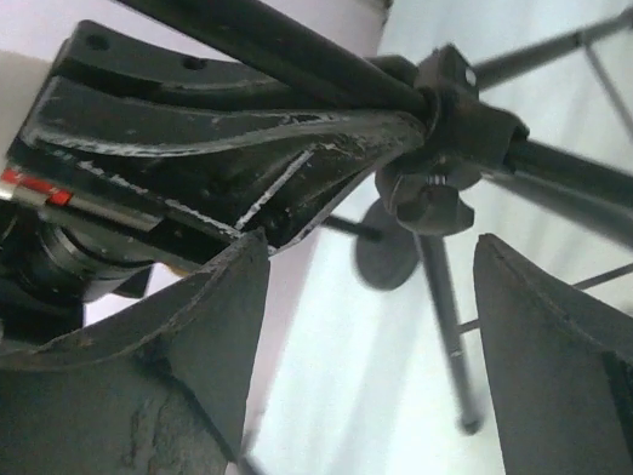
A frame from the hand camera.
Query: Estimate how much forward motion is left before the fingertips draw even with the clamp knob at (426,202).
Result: 3.3 cm ahead.
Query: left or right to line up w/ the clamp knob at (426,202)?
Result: Right.
